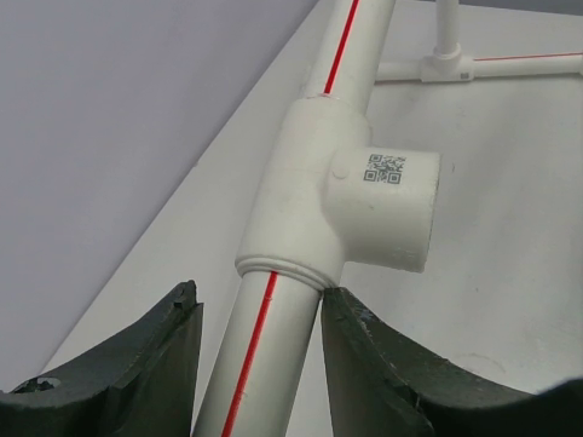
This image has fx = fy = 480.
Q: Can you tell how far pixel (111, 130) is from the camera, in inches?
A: 23.1in
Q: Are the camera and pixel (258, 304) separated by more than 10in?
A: no
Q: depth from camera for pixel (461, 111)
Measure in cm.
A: 57.2cm
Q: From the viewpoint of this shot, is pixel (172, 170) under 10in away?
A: no
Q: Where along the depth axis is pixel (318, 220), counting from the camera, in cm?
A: 13.1cm
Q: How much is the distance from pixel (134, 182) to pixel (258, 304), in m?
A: 0.555m
